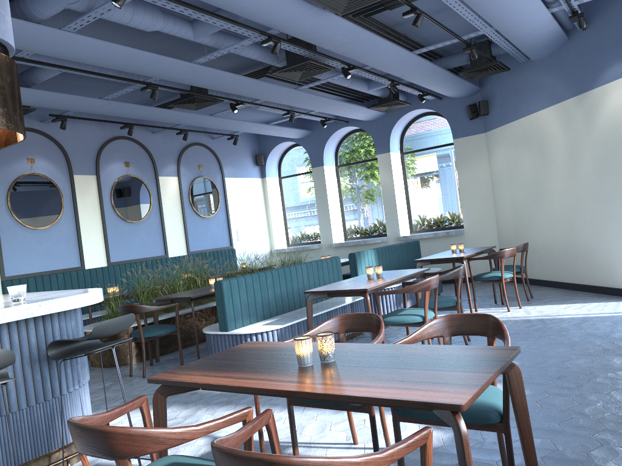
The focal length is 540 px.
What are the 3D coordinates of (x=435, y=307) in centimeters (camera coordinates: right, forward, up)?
(113, 487, -68)

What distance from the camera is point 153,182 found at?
9.96 metres

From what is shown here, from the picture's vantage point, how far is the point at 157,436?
1708mm

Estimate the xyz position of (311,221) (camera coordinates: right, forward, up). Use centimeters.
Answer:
(1, 1252, 28)

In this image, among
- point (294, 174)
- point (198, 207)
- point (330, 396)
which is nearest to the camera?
point (330, 396)

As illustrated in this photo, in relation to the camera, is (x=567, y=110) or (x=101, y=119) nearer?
(x=567, y=110)

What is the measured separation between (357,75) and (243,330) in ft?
19.0

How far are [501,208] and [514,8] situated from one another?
4.40 metres

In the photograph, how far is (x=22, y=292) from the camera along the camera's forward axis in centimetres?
335

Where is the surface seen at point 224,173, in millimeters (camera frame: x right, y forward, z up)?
(-1857, 11555, 1283)

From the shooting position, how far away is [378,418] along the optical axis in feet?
11.9

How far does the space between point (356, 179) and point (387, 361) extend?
32.0 feet

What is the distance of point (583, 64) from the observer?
704cm

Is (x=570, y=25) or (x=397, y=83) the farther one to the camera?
(x=397, y=83)

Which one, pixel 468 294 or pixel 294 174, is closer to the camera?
pixel 468 294

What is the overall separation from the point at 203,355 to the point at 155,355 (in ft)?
1.84

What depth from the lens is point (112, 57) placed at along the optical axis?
5.68 meters

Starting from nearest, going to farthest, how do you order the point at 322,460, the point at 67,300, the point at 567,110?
the point at 322,460, the point at 67,300, the point at 567,110

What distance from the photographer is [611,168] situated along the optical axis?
267 inches

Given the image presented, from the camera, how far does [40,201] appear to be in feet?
26.8

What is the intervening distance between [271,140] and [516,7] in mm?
7376

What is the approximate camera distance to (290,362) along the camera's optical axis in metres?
2.36

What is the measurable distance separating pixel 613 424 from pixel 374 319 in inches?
58.6
